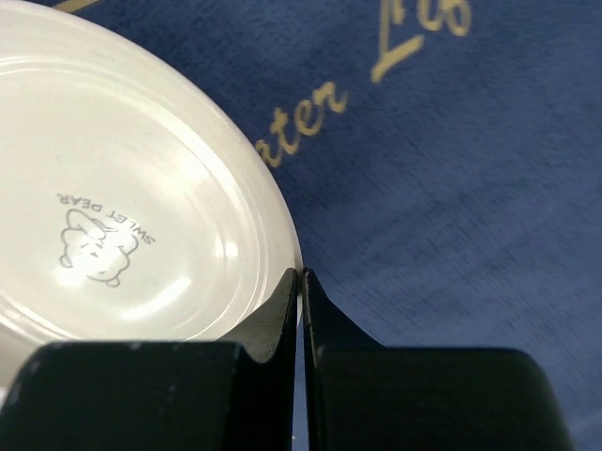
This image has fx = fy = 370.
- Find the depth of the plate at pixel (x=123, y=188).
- approximately 160 millimeters
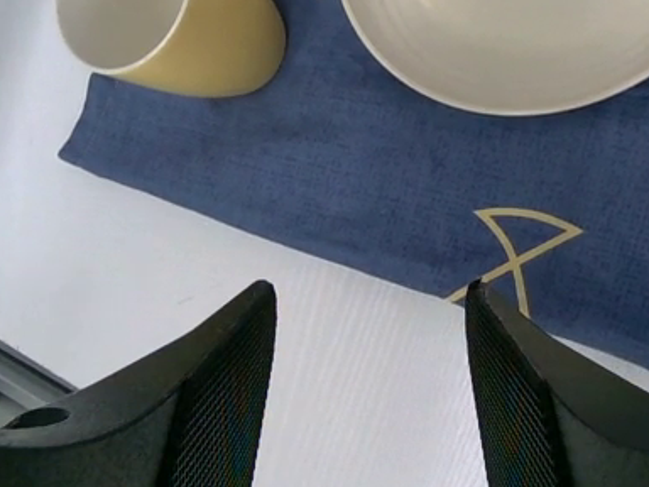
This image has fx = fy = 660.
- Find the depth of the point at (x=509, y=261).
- approximately 308 millimeters
